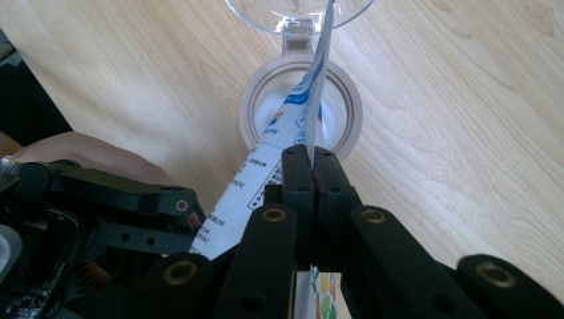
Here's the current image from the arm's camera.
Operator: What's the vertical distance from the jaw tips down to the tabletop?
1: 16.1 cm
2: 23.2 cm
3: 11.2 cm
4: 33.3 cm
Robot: 1
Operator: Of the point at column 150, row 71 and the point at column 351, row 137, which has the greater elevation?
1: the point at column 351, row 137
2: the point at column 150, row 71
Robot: 1
